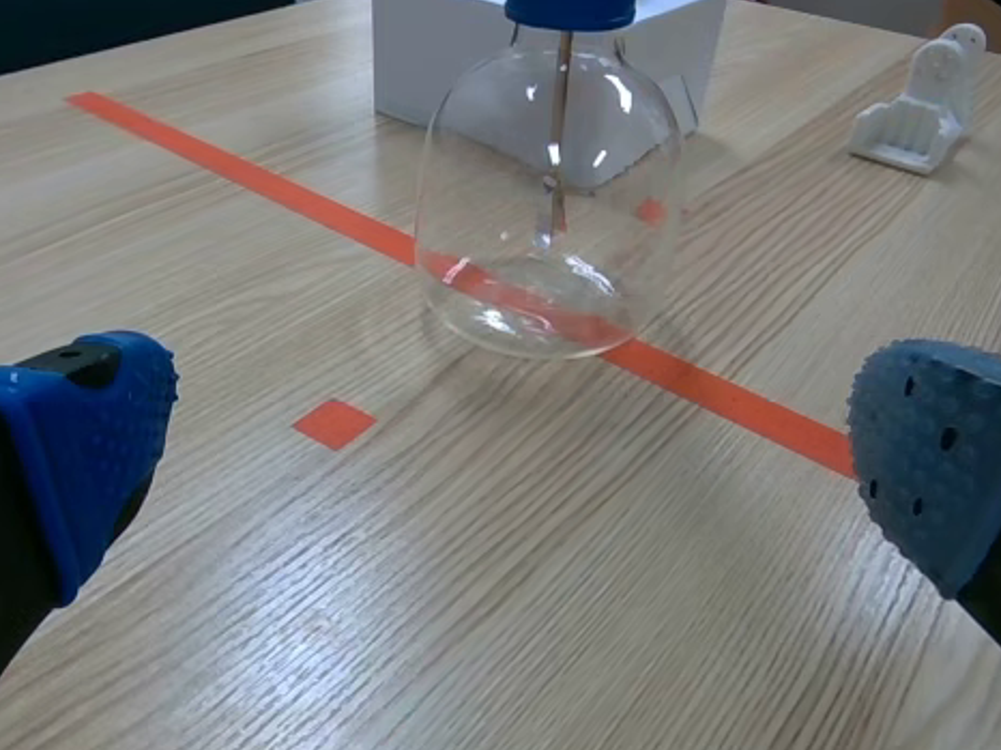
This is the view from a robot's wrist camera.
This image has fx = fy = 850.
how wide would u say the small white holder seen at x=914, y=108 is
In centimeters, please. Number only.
4.4
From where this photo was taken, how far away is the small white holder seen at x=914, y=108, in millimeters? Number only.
455
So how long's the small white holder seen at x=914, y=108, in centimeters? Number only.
8.1
